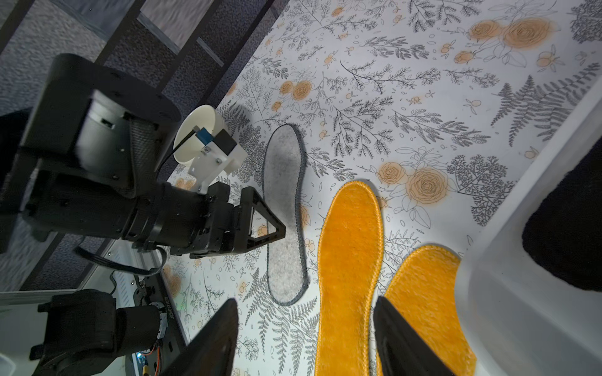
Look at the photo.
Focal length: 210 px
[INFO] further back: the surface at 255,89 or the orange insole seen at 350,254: the surface at 255,89
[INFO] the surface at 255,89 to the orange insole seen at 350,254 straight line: 374 millimetres
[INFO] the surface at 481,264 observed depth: 145 millimetres
